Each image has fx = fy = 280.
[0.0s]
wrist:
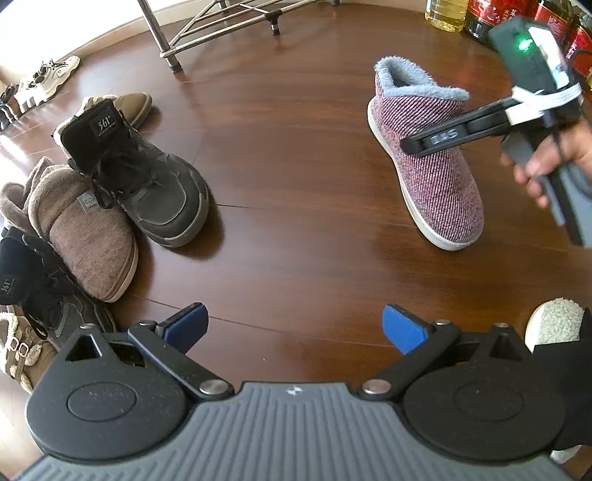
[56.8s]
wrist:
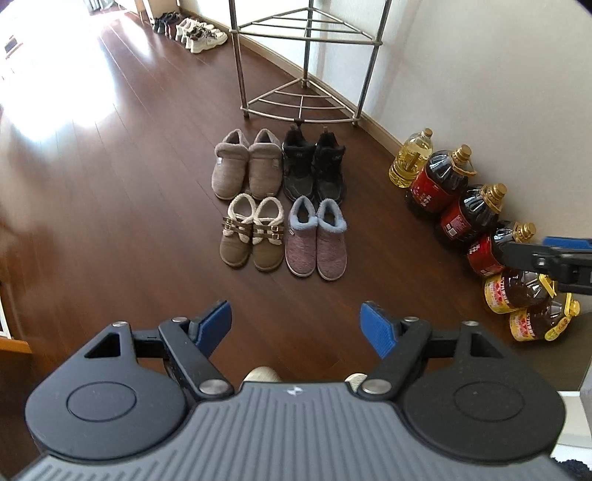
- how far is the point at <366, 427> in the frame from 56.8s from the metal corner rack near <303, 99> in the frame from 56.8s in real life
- 134.0 cm.
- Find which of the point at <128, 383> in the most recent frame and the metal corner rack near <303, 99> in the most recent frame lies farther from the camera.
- The metal corner rack near <303, 99> in the most recent frame.
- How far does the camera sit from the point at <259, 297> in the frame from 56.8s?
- 87.8 cm.
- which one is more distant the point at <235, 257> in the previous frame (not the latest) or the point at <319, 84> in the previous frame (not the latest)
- The point at <319, 84> in the previous frame (not the latest).
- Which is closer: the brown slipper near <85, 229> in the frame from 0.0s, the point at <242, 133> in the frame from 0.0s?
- The brown slipper near <85, 229> in the frame from 0.0s.
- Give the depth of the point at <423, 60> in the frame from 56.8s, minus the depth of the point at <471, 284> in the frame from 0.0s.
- 39.8 cm.
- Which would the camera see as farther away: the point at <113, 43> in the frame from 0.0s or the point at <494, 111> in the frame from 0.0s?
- The point at <113, 43> in the frame from 0.0s.
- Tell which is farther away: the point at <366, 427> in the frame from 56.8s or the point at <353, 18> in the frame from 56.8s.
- The point at <353, 18> in the frame from 56.8s.
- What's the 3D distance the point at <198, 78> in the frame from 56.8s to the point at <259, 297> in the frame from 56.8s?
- 118.7 cm.
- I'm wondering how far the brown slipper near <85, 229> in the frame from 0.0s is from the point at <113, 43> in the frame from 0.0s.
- 100.6 cm.
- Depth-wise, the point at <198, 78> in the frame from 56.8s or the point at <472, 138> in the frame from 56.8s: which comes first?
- The point at <472, 138> in the frame from 56.8s.
